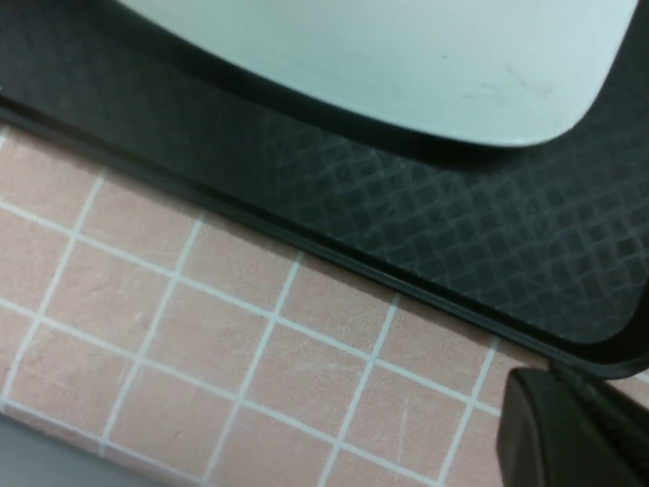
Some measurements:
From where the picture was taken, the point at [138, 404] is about 10.7 inches away.
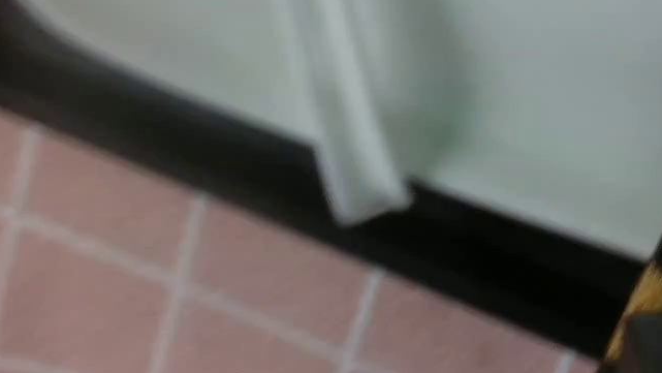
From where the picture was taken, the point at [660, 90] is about 7.2 inches away.
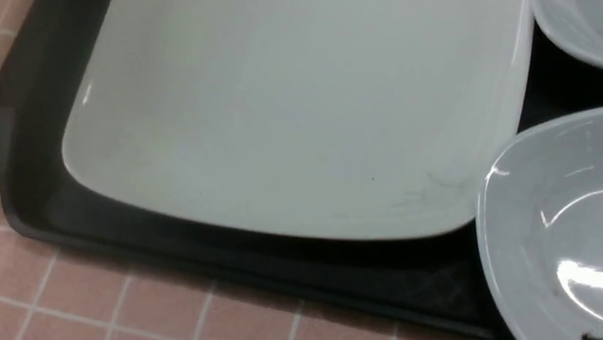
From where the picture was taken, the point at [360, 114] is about 14.3 inches away.
